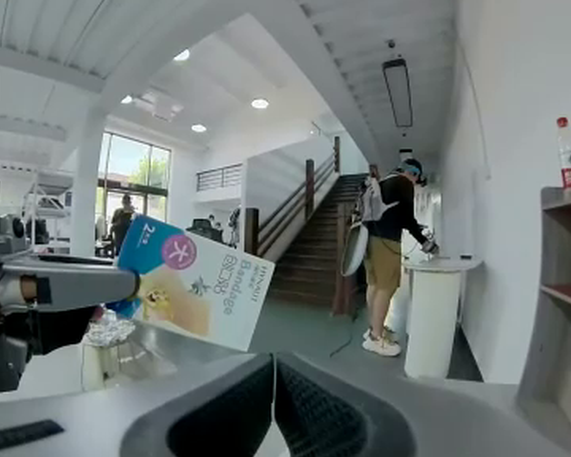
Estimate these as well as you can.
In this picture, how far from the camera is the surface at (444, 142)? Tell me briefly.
Around 3.05m.

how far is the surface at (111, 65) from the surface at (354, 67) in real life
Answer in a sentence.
The distance is about 2.48m.

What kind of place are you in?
You are in a bright indoor space with white walls and a high ceiling.

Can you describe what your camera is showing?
A robot arm on the left holds up a bandage box in a white room, with a person in tan shorts standing at a white stand near a staircase.

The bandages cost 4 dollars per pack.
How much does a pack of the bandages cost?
4 dollars

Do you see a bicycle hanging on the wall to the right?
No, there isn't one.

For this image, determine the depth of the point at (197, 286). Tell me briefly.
Somewhere near 0.19m.

